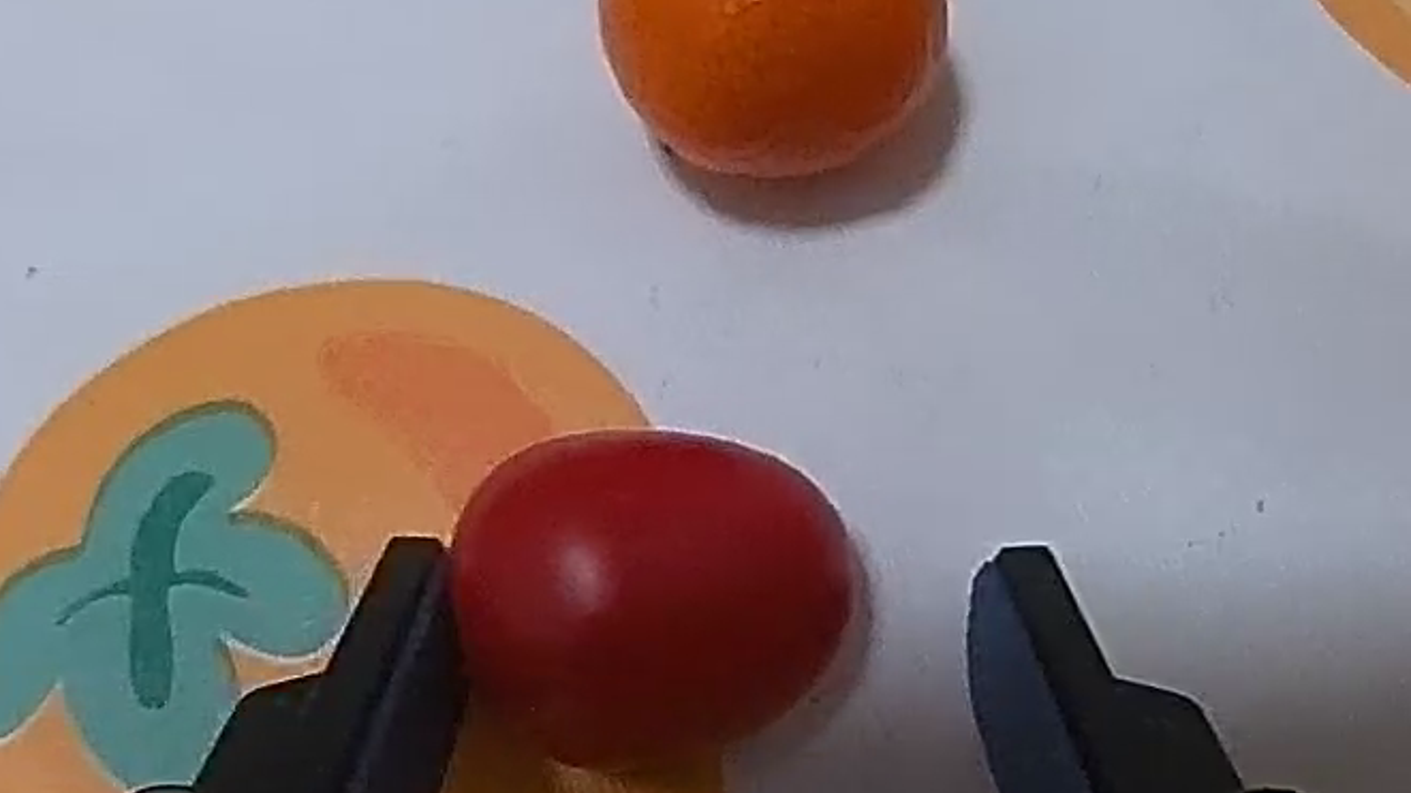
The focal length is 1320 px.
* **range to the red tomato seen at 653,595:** 10.6 centimetres
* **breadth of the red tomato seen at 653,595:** 3.5 centimetres
